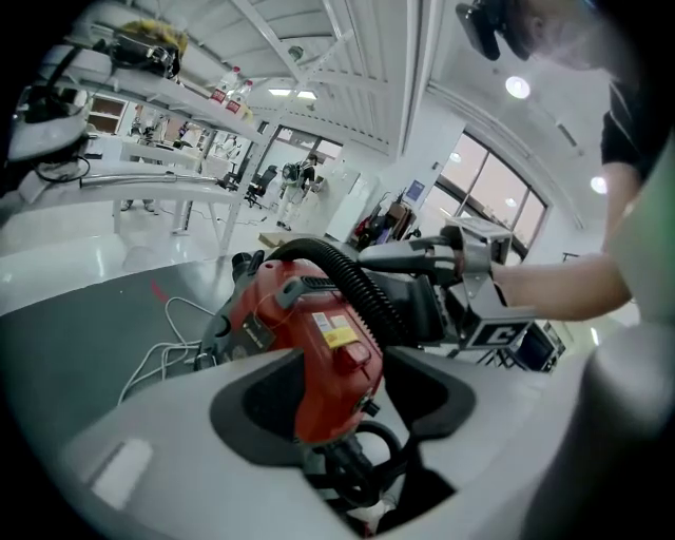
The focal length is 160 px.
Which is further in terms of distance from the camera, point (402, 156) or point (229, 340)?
point (402, 156)

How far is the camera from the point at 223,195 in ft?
2.239

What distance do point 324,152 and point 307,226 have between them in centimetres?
235.2

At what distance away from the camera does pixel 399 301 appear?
0.183 meters

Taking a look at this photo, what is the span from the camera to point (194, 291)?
0.554 metres

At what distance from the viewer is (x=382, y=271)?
17.1 cm

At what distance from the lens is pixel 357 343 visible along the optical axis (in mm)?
214

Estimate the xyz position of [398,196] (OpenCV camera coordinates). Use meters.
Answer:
(1.252, -1.625, 3.267)

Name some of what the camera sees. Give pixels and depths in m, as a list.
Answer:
- black ribbed hose [353, 280]: 0.165 m

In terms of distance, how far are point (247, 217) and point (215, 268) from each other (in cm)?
237.8

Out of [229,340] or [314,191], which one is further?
[314,191]

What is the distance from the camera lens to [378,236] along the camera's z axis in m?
3.411

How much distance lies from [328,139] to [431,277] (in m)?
5.330

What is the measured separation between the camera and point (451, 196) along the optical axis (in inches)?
137.67

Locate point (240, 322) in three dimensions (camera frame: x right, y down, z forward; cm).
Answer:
(-13.3, 7.0, 18.3)

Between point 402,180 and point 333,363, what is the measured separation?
4.282 m

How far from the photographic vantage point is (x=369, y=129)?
305.0 cm

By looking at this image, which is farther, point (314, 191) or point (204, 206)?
point (314, 191)
